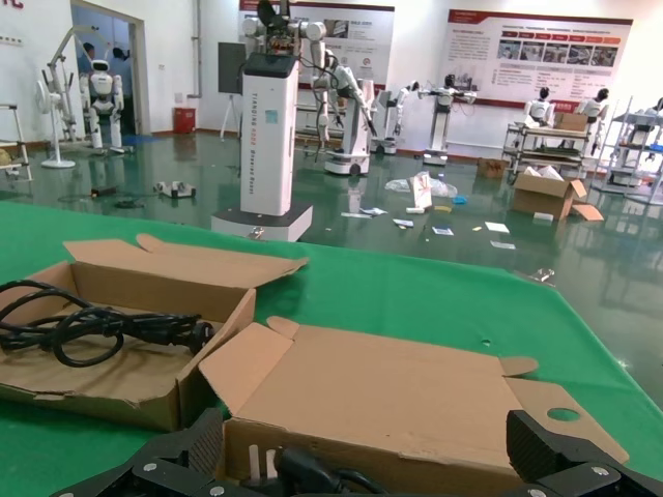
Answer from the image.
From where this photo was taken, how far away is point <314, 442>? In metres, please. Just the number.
0.28

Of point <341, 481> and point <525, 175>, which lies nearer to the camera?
point <341, 481>

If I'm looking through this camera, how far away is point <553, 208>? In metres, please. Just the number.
4.25

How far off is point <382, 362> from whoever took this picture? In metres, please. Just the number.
0.42

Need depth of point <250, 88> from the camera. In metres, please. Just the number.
2.41

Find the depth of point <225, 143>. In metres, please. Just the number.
6.99

